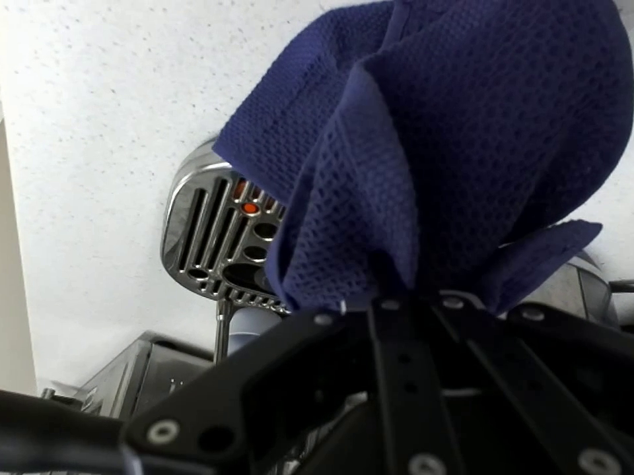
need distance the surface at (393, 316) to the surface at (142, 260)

40.4 centimetres

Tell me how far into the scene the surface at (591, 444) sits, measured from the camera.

7.4 centimetres

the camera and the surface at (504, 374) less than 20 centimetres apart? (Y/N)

Y

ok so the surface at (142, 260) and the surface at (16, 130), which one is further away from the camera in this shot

the surface at (142, 260)

